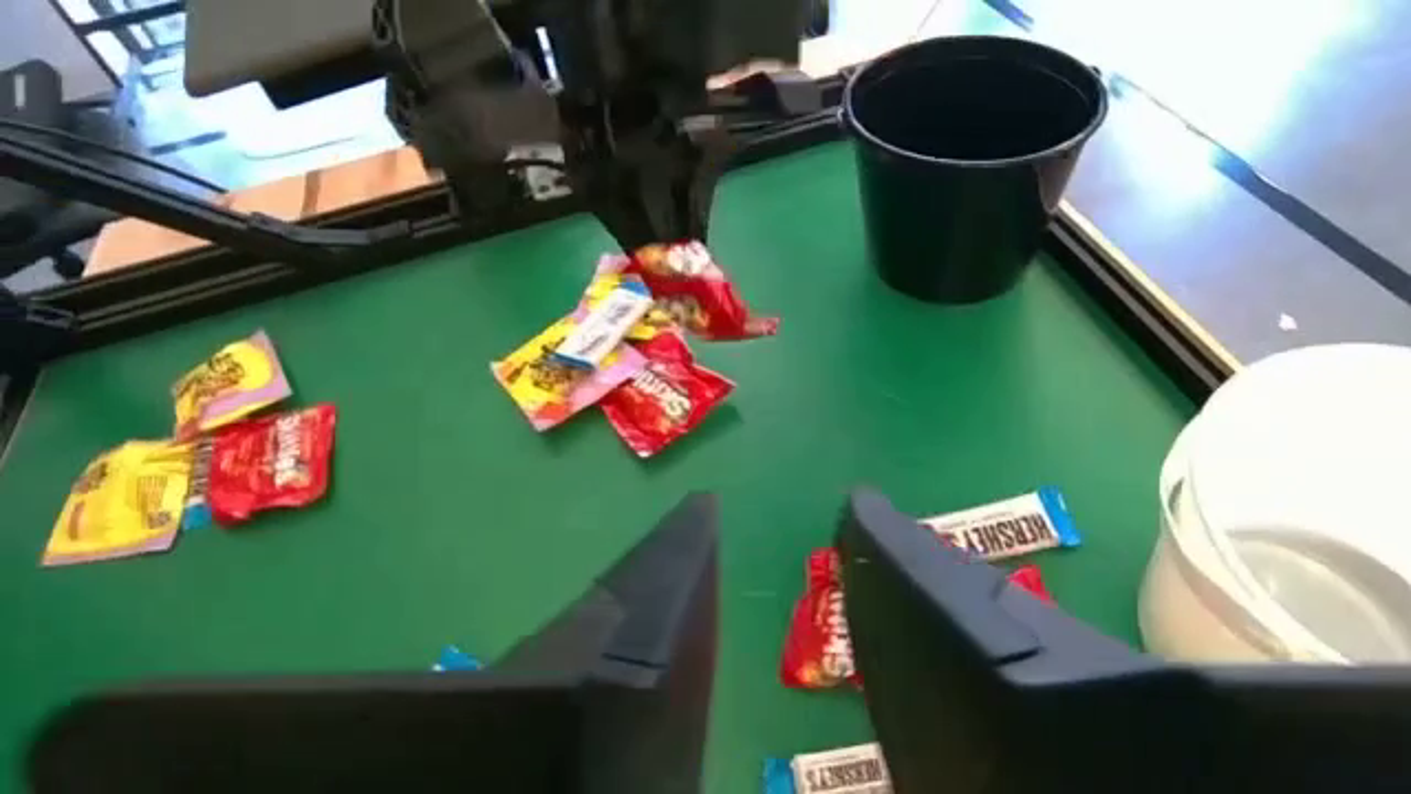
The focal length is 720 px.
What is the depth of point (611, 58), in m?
0.274
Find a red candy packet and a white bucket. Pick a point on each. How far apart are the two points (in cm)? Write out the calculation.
Red candy packet: pixel (272, 453), depth: about 44.4 cm
White bucket: pixel (1231, 592), depth: about 22.8 cm
Offset across the image: about 44.4 cm
Depth offset = 44.4 - 22.8 = 21.6 cm
Distance = sqrt(offset across the image^2 + depth offset^2) = sqrt(44.4^2 + 21.6^2) = 49.4 cm
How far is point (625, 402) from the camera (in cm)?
44.0
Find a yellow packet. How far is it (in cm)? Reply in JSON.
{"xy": [120, 519], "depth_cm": 42.9}
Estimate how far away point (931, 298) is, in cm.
47.5
